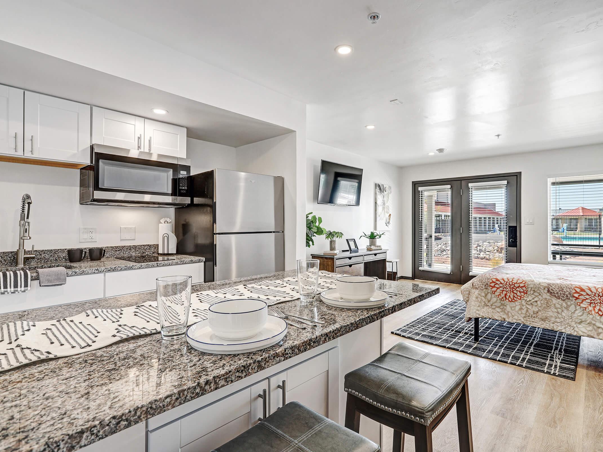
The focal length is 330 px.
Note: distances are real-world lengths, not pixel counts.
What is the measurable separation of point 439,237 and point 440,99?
392cm

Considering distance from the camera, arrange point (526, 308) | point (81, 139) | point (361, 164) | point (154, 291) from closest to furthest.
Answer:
point (154, 291)
point (81, 139)
point (526, 308)
point (361, 164)

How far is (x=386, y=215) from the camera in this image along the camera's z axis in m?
6.46

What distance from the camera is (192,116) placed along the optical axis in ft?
9.23

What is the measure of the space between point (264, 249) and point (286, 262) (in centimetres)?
32

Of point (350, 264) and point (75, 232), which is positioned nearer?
point (75, 232)

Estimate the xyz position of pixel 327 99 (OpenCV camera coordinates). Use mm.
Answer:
(255, -1238, 3236)

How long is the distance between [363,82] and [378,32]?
2.40ft

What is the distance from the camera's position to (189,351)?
2.53 feet

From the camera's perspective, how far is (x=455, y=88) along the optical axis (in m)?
2.94

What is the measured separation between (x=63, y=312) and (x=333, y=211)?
14.5 ft

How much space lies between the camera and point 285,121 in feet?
10.4

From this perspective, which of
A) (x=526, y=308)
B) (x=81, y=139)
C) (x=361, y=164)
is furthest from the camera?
(x=361, y=164)

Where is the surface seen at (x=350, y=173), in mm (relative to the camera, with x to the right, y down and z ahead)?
(802, -865, 5384)

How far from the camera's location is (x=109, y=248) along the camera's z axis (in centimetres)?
298

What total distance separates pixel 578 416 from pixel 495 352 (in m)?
0.98

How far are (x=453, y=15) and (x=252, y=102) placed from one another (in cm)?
164

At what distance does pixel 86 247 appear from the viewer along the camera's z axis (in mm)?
2843

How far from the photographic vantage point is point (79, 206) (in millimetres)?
2827

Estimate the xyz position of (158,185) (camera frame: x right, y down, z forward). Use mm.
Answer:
(-1210, -344, 2845)

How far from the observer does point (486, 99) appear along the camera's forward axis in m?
3.18

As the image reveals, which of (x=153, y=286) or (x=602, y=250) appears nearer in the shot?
(x=153, y=286)

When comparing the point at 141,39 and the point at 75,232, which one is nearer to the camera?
the point at 141,39
